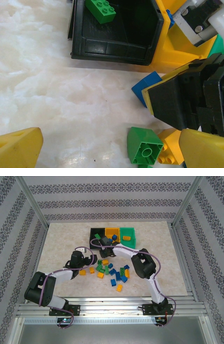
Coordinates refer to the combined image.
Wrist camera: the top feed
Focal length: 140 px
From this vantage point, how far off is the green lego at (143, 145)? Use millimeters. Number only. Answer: 161
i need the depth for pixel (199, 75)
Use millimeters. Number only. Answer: 118
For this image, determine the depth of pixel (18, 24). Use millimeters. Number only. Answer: 190
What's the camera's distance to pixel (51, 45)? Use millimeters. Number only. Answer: 196
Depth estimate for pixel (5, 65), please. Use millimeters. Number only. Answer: 160
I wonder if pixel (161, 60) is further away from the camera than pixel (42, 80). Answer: yes
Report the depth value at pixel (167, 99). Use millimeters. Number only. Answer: 145
